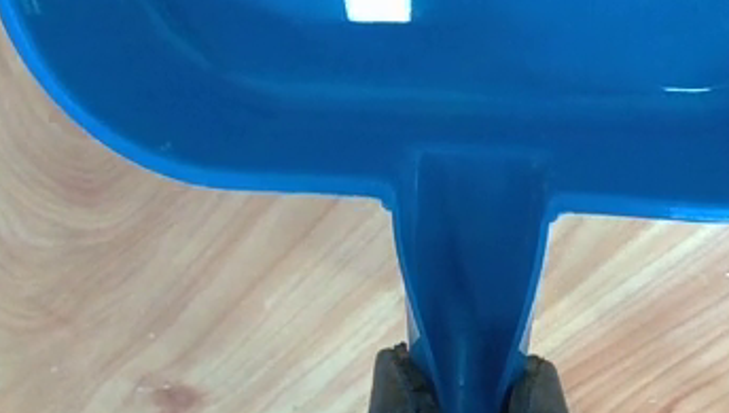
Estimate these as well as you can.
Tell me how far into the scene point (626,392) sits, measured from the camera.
about 21.8 cm
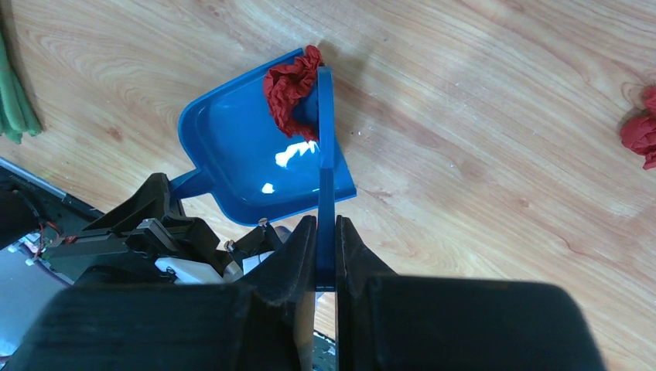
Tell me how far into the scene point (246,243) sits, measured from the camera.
about 16.1 cm
